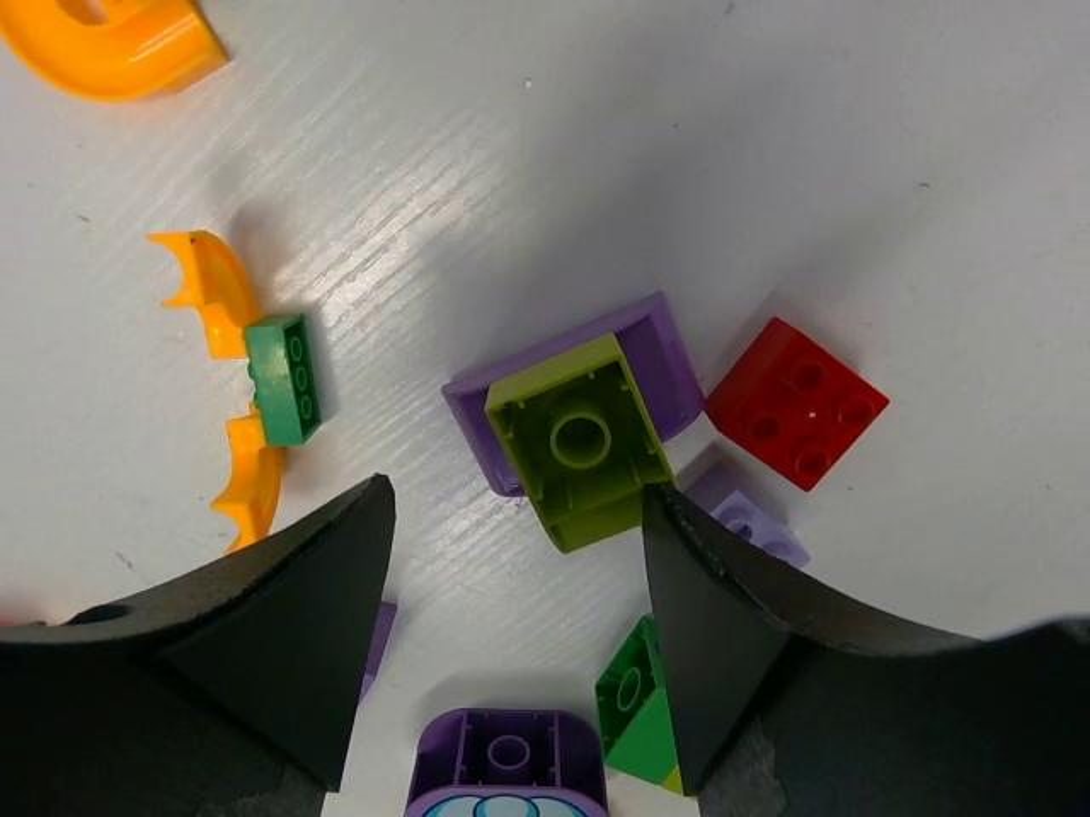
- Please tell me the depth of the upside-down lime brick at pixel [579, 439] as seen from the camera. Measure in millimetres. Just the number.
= 160
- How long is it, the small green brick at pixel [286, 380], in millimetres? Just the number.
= 34
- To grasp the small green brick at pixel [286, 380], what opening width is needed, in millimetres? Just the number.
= 17
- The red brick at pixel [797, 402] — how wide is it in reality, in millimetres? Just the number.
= 35
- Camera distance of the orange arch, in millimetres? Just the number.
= 147
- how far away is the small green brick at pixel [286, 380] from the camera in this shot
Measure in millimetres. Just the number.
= 166
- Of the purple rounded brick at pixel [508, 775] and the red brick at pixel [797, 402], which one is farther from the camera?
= purple rounded brick
